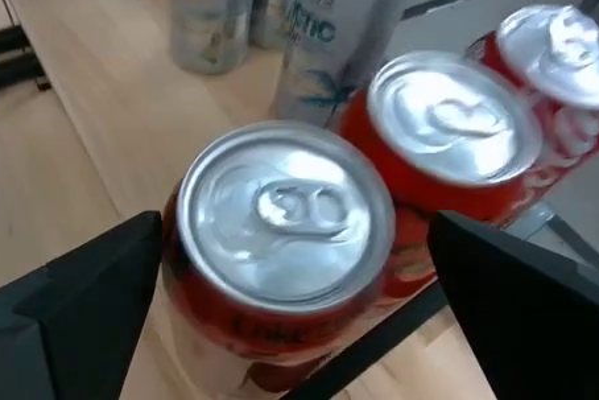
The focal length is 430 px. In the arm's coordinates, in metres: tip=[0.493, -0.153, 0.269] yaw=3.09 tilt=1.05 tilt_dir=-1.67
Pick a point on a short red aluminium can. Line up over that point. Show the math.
Short red aluminium can: at (571, 67)
Where the gripper would land: (306, 231)
Gap right in the image ≈ 0.101 m
Gap up in the image ≈ 0.068 m
Image right, in the arm's axes = (cos(yaw), sin(yaw)) = (cos(3.09), sin(3.09)) = (-0.999, 0.052)
Image up, in the arm's axes = (-sin(yaw), cos(yaw)) = (-0.052, -0.999)
Move = gap right * image right + gap up * image up = 0.101 * (-0.999, 0.052) + 0.068 * (-0.052, -0.999) = (-0.104, -0.063) m
Goal = tip + move = (0.493, -0.153) + (-0.104, -0.063) = (0.389, -0.216) m
Distance to move = sqrt((-0.104)^2 + (-0.063)^2) = 0.122 m
Lined up to begin with (within 0.02 m)? 0.122 >= 0.02, so no
